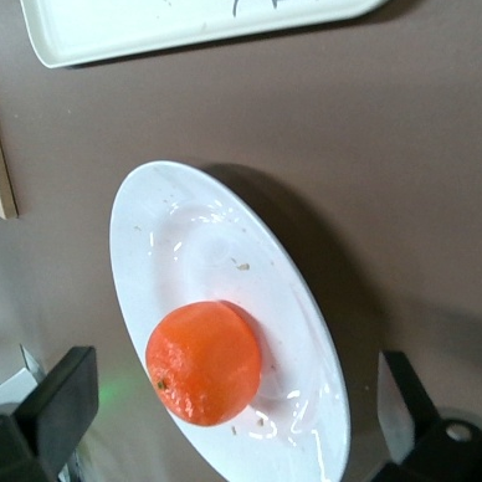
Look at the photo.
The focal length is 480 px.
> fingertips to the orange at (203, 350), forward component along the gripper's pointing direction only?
That'd be 110 mm.
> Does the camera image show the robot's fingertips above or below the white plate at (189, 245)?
The robot's fingertips appear below the white plate at (189, 245) in the camera image.
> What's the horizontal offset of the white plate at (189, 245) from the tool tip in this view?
For the white plate at (189, 245): 45 mm left.
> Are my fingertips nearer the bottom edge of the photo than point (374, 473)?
No.
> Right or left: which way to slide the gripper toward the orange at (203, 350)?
Left!
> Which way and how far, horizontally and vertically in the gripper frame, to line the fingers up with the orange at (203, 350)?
Go 29 mm left and 49 mm down.
